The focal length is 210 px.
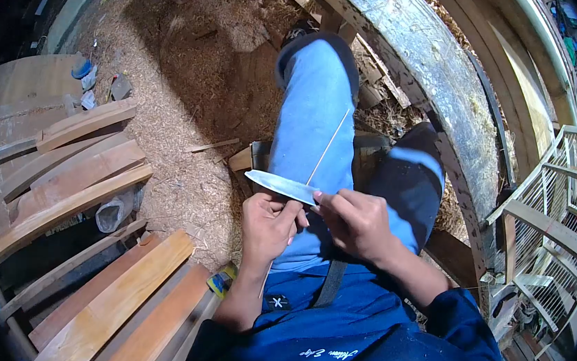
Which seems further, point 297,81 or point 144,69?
point 144,69

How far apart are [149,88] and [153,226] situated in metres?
0.70

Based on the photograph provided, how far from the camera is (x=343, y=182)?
32.4 cm

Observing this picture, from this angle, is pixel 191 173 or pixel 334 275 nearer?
pixel 334 275

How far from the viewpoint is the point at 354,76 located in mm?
301

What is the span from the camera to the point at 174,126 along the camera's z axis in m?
0.83

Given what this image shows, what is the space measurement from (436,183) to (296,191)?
14.01 inches

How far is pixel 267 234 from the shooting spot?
26.9cm

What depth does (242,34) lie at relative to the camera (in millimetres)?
762

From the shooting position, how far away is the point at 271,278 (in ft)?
1.10

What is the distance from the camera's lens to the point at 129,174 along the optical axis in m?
0.77

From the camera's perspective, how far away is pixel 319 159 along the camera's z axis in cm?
29.8

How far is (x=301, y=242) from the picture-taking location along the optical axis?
0.32 meters

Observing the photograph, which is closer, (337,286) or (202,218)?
(337,286)

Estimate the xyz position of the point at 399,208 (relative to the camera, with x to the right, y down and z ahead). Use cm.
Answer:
(21.6, 5.5, 37.1)

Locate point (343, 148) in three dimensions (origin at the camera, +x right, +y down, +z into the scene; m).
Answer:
(0.083, -0.048, 0.312)

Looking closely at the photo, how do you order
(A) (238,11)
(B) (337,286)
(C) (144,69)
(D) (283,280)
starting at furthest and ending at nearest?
(C) (144,69) → (A) (238,11) → (D) (283,280) → (B) (337,286)

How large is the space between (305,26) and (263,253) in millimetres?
757

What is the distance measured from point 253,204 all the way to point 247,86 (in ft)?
2.30

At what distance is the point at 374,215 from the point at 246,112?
2.362 feet

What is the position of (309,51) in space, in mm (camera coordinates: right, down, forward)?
(31, -199, 285)

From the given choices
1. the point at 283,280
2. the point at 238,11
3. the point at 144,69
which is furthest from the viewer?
the point at 144,69

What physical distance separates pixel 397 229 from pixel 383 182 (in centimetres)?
11.2
